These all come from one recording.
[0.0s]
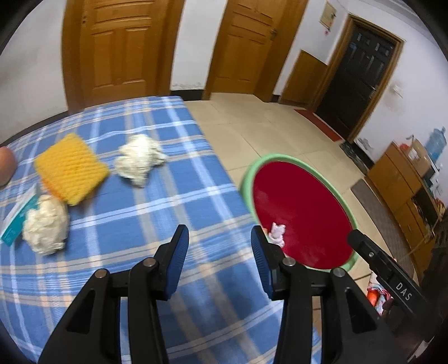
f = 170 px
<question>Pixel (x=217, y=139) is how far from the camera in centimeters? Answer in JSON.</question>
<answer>{"result_cm": 123.7}</answer>
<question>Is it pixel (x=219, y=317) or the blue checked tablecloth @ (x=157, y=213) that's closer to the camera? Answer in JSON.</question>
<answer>{"result": "pixel (x=219, y=317)"}</answer>
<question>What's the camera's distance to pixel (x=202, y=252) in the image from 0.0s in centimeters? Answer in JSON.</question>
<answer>{"result_cm": 15.9}</answer>
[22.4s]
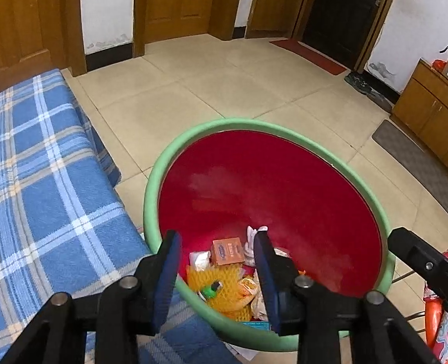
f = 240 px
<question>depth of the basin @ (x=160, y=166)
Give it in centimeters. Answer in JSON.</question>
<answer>{"result_cm": 20.3}</answer>
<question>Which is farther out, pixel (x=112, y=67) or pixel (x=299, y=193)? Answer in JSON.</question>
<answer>{"result": "pixel (x=112, y=67)"}</answer>
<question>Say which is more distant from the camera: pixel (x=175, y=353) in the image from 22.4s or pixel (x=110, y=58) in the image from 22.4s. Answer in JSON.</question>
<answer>{"result": "pixel (x=110, y=58) in the image from 22.4s"}</answer>
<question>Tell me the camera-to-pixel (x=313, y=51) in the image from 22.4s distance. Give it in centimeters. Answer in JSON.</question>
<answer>{"result_cm": 221.5}</answer>
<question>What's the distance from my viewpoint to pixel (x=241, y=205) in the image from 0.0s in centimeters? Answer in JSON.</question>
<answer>{"result_cm": 20.6}</answer>
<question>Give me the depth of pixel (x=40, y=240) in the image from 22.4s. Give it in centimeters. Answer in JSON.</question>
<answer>{"result_cm": 13.1}</answer>
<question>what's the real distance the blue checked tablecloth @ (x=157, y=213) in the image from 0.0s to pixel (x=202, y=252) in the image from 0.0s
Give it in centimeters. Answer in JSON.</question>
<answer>{"result_cm": 6.3}</answer>
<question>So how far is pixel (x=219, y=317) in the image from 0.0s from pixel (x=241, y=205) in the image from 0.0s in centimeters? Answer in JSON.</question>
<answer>{"result_cm": 12.9}</answer>
